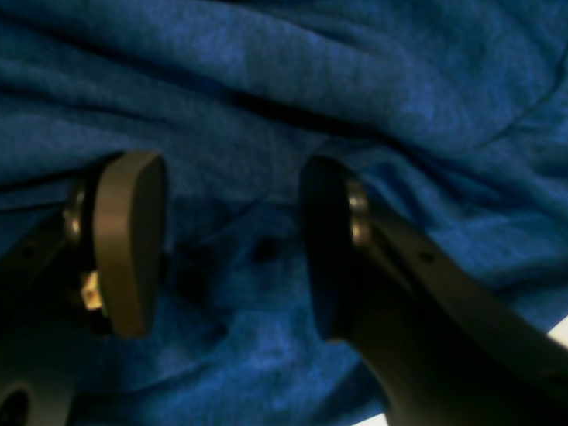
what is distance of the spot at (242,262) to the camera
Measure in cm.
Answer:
12.1 cm, roughly.
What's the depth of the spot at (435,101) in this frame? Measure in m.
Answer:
About 0.120 m.
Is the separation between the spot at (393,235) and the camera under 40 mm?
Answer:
no
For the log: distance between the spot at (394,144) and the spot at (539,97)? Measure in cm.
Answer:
They're about 4.1 cm apart.
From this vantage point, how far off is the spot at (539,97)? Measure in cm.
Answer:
That's 12.7 cm.
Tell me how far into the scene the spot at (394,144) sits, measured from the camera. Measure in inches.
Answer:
The spot at (394,144) sits about 4.9 in away.
